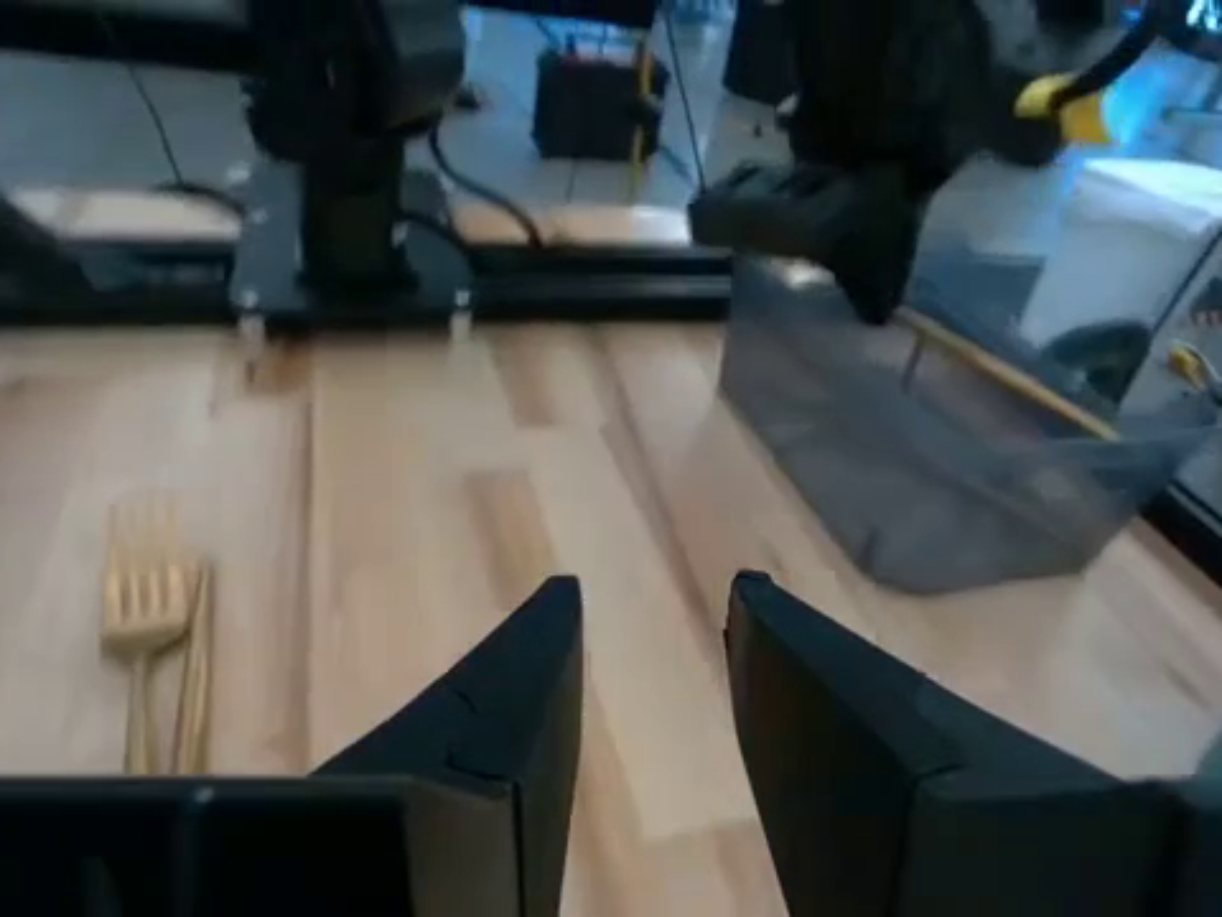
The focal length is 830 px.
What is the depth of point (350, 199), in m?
0.41
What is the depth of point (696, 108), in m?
3.69
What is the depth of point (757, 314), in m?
0.41
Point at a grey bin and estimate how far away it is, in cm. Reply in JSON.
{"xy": [966, 487], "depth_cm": 30.5}
